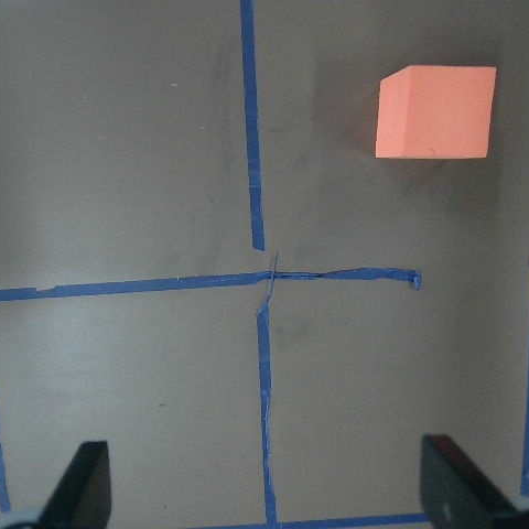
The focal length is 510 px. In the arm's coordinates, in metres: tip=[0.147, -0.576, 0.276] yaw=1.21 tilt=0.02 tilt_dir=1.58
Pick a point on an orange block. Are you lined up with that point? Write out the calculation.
Orange block: at (436, 114)
Spot straight below the gripper: (235, 302)
Gap right in the image: about 0.138 m
Gap up in the image: about 0.139 m
Image right, in the arm's axes = (cos(yaw), sin(yaw)) = (cos(1.21), sin(1.21)) = (0.353, 0.936)
Image up, in the arm's axes = (-sin(yaw), cos(yaw)) = (-0.936, 0.353)
Move = gap right * image right + gap up * image up = 0.138 * (0.353, 0.936) + 0.139 * (-0.936, 0.353) = (-0.081, 0.178) m
New position = tip + move = (0.147, -0.576) + (-0.081, 0.178) = (0.066, -0.398) m
Length of the move = sqrt((-0.081)^2 + 0.178^2) = 0.196 m
Lined up (within 0.02 m)? 0.196 >= 0.02, so no
